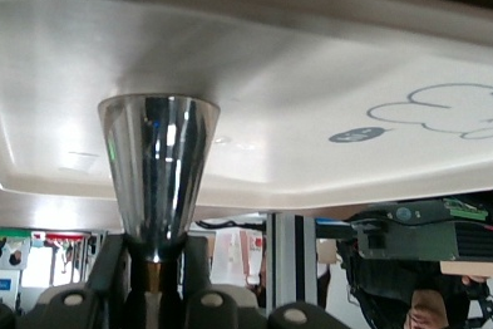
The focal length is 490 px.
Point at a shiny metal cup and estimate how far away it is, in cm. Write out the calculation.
Position in the image: (159, 136)
Endpoints: (126, 238), (162, 95)
Apparent size = √((162 − 126)² + (238 − 95)²) = 147 px
Real size ≈ 4.5 cm
Depth = focal length × real size ÷ apparent size = 490 × 4.5 ÷ 147 = 15.0 cm
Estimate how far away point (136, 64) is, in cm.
12.2
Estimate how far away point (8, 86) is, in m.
0.139
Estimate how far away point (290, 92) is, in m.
0.140
